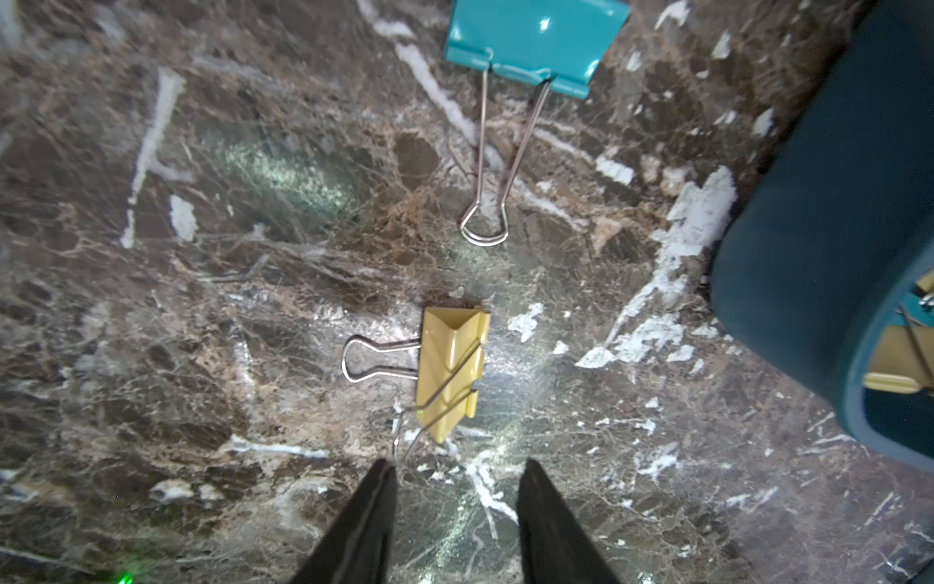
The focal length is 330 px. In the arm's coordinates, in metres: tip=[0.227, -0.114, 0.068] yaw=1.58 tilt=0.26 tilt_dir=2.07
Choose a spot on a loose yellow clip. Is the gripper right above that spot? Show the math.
Loose yellow clip: pixel (449, 369)
Where the gripper would land: (434, 393)
Error right in the image ≈ 0.006 m
Error up in the image ≈ 0.012 m
Image right, in the arm's axes = (cos(yaw), sin(yaw)) = (cos(1.58), sin(1.58)) = (-0.009, 1.000)
Image up, in the arm's axes = (-sin(yaw), cos(yaw)) = (-1.000, -0.009)
Move = error right × image right + error up × image up = 0.006 × (-0.009, 1.000) + 0.012 × (-1.000, -0.009) = (-0.012, 0.006) m
New position = tip + move = (0.227, -0.114) + (-0.012, 0.006) = (0.215, -0.108) m
Length of the move = √((-0.012)² + 0.006²) = 0.013 m
Lined up (within 0.02 m)? 0.013 < 0.02, so yes
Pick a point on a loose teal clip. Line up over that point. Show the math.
Loose teal clip: pixel (535, 45)
Where the gripper would land: (434, 393)
Error right in the image ≈ 0.036 m
Error up in the image ≈ 0.113 m
Image right, in the arm's axes = (cos(yaw), sin(yaw)) = (cos(1.58), sin(1.58)) = (-0.009, 1.000)
Image up, in the arm's axes = (-sin(yaw), cos(yaw)) = (-1.000, -0.009)
Move = error right × image right + error up × image up = 0.036 × (-0.009, 1.000) + 0.113 × (-1.000, -0.009) = (-0.113, 0.035) m
New position = tip + move = (0.227, -0.114) + (-0.113, 0.035) = (0.114, -0.079) m
Length of the move = √((-0.113)² + 0.035²) = 0.118 m
Lined up to begin with (within 0.02 m)? 0.118 ≥ 0.02, so no
